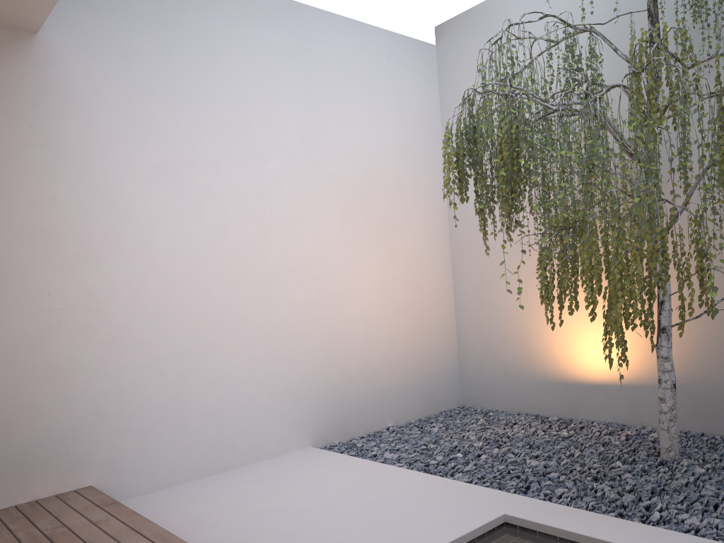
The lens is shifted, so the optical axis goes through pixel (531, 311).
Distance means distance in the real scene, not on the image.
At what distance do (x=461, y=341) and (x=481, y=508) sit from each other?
2626 mm

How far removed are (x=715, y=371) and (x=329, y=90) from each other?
136 inches

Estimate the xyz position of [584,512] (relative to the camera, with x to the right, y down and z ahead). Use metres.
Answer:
(0.27, 0.91, 2.69)

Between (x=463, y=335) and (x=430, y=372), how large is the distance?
444 mm

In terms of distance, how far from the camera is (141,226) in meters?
3.51

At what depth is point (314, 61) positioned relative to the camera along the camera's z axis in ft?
14.3

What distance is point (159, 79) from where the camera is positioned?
11.8 feet

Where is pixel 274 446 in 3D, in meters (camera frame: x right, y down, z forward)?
(-1.74, 0.93, 4.10)

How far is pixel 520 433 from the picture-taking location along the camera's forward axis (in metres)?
4.29

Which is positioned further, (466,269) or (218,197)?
(466,269)

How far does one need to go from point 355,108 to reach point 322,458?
8.66 feet

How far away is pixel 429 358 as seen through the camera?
5140 millimetres

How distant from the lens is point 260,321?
404cm

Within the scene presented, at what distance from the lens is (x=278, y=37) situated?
4161 millimetres

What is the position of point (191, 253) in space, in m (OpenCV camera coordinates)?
(-2.12, -0.36, 3.72)

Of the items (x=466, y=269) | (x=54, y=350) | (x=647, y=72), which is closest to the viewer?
(x=647, y=72)

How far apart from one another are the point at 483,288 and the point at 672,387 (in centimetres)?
219

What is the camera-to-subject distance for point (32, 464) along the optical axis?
312 cm

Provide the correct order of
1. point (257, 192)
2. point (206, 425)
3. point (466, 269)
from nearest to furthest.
point (206, 425), point (257, 192), point (466, 269)

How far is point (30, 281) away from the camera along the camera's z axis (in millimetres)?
3119

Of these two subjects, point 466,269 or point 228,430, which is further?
point 466,269

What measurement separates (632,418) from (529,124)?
2.24 metres
